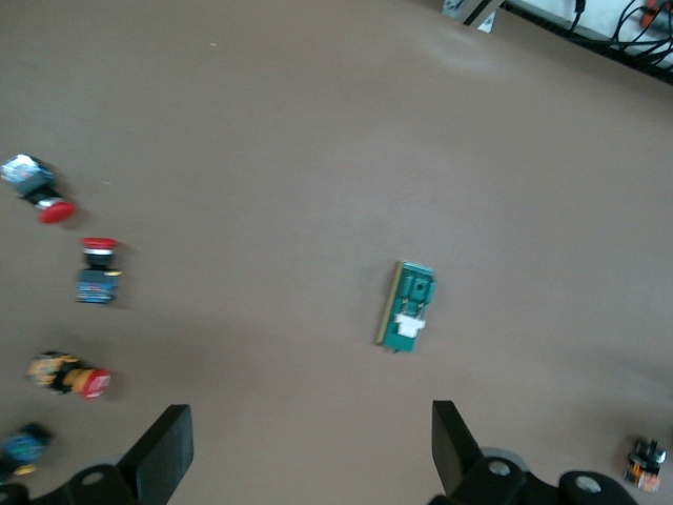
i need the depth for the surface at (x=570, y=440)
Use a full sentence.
Measured from the camera, the surface at (x=570, y=440) is 24.8 inches away.
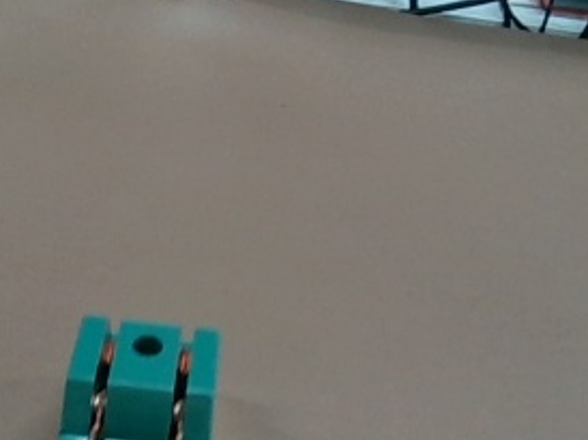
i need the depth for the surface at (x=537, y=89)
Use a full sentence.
Measured from the camera, the surface at (x=537, y=89) is 21.3 inches away.
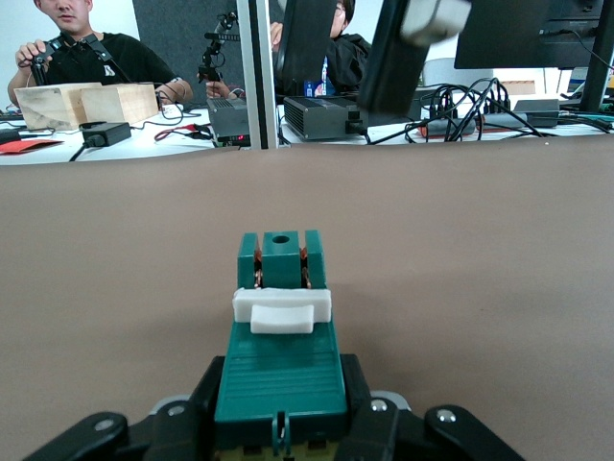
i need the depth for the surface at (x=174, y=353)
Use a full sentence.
Measured from the camera, the surface at (x=174, y=353) is 7.2 inches away.
